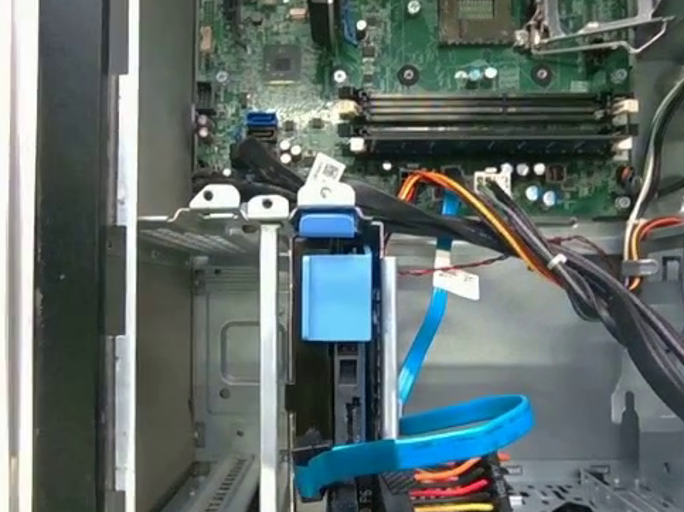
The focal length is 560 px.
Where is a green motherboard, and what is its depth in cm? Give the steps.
Pixel: (434, 7)
Opposite edges: (198, 74), (629, 74)
Apparent span = 629 − 198 = 431 px
True span ≈ 24.2 cm
Depth = focal length × true span ÷ apparent span = 560 × 24.2 ÷ 431 = 31.4 cm
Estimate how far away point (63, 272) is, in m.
0.156
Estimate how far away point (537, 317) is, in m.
0.328
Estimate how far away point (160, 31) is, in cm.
25.3
